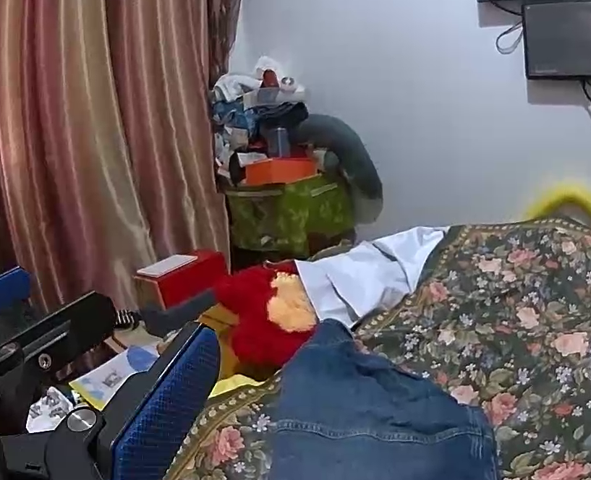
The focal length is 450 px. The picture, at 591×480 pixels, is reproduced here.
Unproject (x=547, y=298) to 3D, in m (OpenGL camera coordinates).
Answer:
(0.476, -0.125, -0.751)

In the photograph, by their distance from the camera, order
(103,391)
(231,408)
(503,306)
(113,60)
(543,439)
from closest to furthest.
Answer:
(543,439) < (231,408) < (503,306) < (103,391) < (113,60)

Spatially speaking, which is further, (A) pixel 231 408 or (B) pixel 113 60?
(B) pixel 113 60

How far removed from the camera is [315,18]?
198.7 cm

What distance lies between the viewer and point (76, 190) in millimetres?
1659

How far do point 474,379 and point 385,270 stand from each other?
1.309ft

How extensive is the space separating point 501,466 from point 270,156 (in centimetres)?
156.2

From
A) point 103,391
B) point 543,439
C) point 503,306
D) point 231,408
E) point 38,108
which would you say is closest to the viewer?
point 543,439

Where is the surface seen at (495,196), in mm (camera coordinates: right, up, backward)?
(811, 173, -1679)

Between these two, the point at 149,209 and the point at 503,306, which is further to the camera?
the point at 149,209

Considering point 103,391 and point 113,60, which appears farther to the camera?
point 113,60

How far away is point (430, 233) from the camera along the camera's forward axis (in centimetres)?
107.3

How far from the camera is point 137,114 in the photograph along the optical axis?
189.1cm

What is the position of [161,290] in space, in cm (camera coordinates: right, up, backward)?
(-40.1, -15.2, -127.3)

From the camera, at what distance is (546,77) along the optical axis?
1.328 metres

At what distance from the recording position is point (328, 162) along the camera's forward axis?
1906 mm

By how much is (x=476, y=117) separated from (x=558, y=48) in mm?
454

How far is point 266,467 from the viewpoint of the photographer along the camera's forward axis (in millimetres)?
509

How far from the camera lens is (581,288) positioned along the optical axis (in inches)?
29.34

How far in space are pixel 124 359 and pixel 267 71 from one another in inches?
55.36

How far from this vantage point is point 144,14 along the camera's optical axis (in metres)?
1.798

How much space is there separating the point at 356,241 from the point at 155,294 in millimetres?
1202

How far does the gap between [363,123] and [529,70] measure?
821mm
